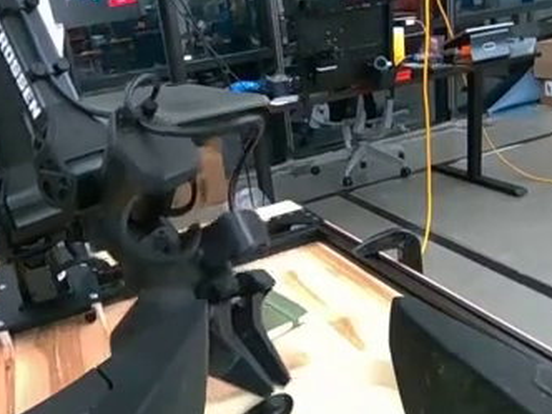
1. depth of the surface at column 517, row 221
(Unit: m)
Depth: 2.609m.
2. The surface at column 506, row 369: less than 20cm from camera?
Yes.
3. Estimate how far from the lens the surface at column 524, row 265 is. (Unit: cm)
Maybe 222.8cm.
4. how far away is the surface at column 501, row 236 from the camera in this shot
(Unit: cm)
Looks like 247.9cm.
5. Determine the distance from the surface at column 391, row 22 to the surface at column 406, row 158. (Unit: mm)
Estimated: 1347mm.
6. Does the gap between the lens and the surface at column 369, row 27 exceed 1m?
Yes.
